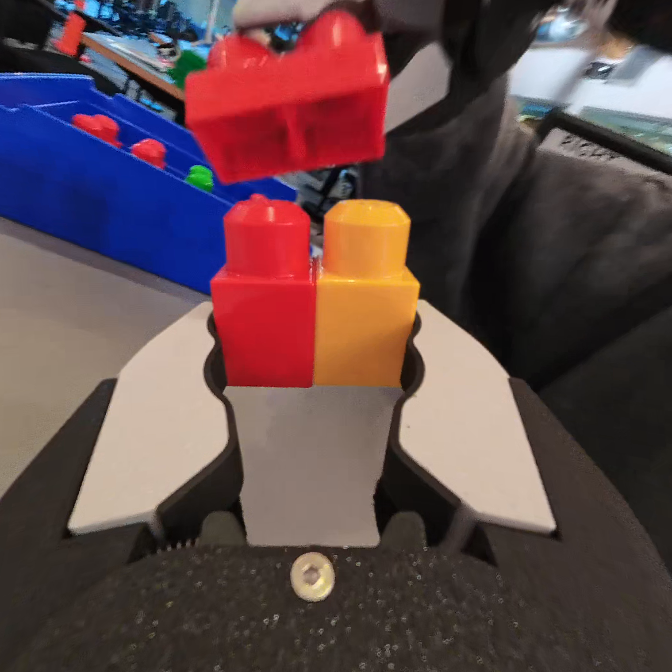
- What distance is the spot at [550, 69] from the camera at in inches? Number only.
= 165.7
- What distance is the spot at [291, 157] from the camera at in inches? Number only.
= 5.0
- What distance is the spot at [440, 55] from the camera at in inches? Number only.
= 6.1
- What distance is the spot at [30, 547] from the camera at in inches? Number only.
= 2.1
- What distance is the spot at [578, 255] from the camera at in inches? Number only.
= 13.9
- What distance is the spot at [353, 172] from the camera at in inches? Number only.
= 171.7
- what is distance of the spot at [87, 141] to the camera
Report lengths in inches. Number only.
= 10.4
